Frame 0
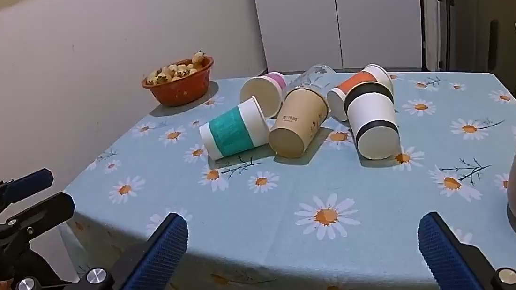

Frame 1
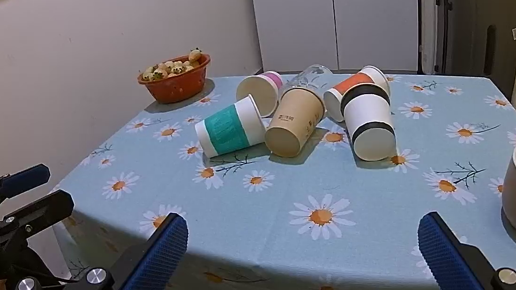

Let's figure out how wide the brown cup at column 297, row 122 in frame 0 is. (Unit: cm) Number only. 5.6
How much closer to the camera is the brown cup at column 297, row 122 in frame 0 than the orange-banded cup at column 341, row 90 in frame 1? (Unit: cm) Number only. 6.2
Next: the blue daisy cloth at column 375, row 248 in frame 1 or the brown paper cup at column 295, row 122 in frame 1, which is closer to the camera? blue daisy cloth
